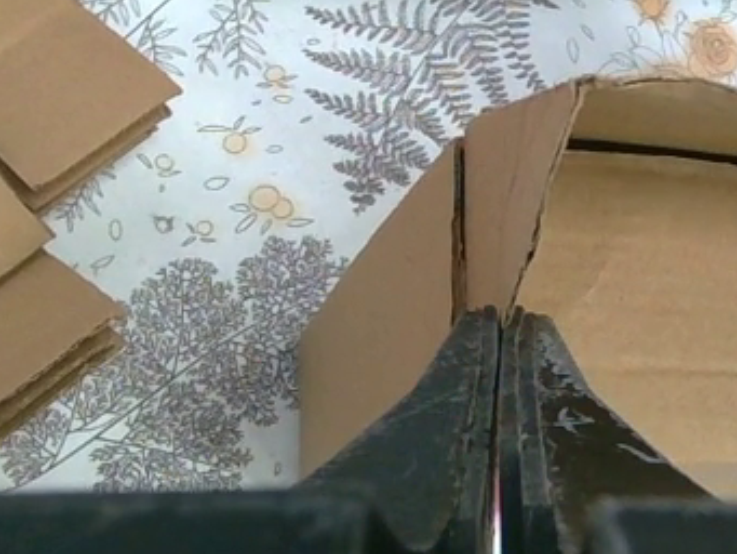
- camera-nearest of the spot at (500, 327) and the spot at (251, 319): the spot at (500, 327)
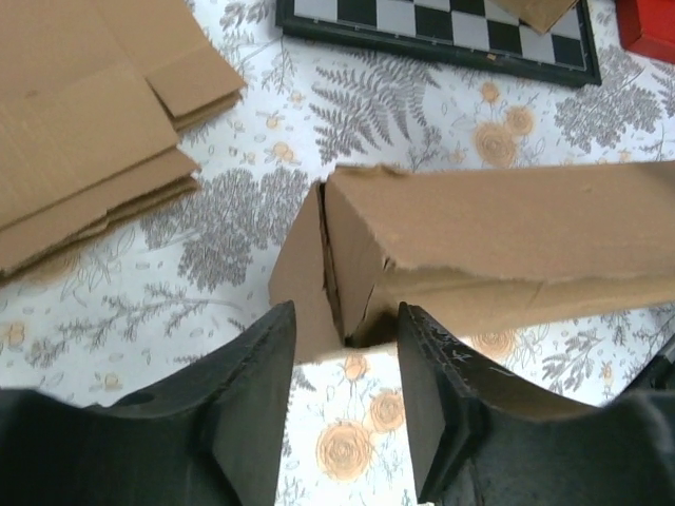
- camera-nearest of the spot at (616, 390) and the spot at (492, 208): the spot at (492, 208)
